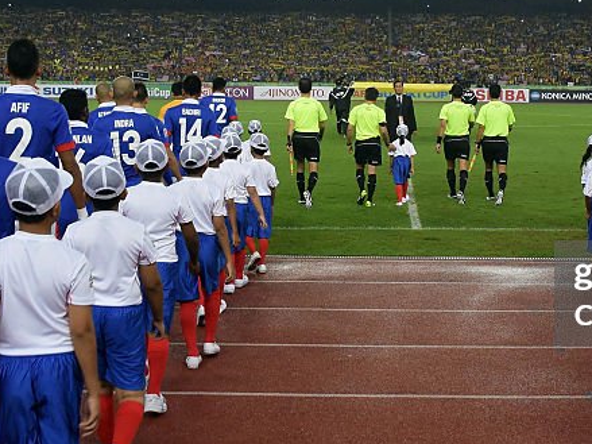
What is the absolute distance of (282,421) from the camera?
6.54 metres

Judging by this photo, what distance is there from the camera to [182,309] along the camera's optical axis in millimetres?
7711

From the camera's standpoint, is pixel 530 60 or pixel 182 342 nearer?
pixel 182 342

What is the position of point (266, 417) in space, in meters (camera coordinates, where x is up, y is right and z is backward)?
(-1.44, -0.20, -6.64)

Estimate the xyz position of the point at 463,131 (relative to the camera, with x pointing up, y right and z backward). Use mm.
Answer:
(1625, 3017, -15218)

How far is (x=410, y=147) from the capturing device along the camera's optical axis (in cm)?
1504

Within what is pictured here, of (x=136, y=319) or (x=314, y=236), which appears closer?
(x=136, y=319)

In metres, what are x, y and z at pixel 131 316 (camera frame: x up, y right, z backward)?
(-0.55, -0.96, -5.41)

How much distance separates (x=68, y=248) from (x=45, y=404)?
0.71 meters

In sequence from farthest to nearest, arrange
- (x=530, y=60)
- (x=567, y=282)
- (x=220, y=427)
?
(x=530, y=60) > (x=567, y=282) > (x=220, y=427)

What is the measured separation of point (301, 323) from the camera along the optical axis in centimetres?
903

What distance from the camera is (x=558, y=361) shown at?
759 cm

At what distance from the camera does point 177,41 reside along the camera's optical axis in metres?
47.5

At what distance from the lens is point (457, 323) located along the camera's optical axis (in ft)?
29.1

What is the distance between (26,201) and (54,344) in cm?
69

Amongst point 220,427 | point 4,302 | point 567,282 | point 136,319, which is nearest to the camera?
point 4,302

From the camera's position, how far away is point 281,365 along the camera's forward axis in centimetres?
776

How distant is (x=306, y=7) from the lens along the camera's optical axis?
162 ft

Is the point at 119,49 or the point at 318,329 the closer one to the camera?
the point at 318,329

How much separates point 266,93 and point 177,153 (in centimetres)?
2965

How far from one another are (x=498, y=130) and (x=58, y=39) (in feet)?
123

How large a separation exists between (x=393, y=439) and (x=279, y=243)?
7.00m

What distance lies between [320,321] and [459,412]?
2.69 metres
